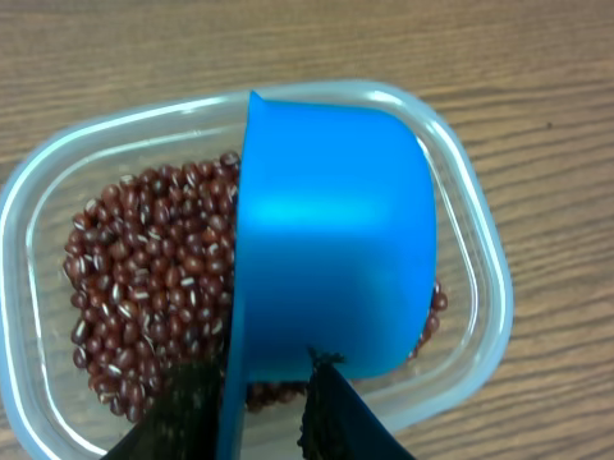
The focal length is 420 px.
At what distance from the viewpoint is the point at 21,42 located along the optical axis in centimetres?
20.0

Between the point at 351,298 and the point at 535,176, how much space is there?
197 millimetres

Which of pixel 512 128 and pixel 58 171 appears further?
pixel 512 128

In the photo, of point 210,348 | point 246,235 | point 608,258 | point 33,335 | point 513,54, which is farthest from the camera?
point 513,54

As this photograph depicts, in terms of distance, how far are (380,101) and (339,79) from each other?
92 millimetres

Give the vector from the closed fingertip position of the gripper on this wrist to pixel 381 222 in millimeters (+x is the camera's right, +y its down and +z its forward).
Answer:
(26, -36, 2)

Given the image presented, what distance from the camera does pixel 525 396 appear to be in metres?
0.216

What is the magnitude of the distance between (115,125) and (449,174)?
116 millimetres

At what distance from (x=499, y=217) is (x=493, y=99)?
0.073 meters

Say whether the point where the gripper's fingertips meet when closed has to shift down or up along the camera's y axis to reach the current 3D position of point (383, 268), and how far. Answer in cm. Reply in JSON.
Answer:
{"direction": "up", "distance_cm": 2.5}

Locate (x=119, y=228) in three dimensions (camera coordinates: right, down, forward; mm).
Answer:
(-69, -1, 146)

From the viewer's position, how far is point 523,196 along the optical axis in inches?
9.58

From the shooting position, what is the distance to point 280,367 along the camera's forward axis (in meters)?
0.107

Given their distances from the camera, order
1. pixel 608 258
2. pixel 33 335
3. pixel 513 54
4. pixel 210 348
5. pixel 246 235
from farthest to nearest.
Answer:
1. pixel 513 54
2. pixel 608 258
3. pixel 210 348
4. pixel 33 335
5. pixel 246 235

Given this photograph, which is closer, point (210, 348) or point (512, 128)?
point (210, 348)

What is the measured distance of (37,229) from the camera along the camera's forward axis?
12.4 centimetres

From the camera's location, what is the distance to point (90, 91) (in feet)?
0.663

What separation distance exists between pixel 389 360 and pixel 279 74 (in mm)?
172

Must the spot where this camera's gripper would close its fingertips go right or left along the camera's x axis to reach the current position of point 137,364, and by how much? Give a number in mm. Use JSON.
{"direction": "left", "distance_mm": 49}

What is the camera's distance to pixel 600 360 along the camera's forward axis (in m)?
0.229

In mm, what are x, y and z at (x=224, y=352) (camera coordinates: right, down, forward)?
(-29, 42, 142)

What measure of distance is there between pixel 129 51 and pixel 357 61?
0.126 metres

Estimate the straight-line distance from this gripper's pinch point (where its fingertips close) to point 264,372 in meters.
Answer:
0.014

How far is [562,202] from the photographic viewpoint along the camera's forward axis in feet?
0.814

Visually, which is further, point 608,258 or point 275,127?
point 608,258

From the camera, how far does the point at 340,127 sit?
4.14 inches

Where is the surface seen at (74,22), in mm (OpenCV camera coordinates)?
(-124, -111, 209)
